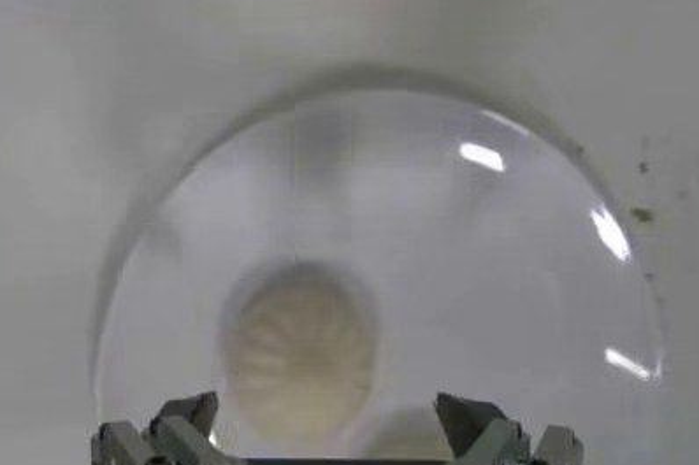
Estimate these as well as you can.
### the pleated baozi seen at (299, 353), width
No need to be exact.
8 centimeters

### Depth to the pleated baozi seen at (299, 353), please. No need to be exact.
32 centimeters

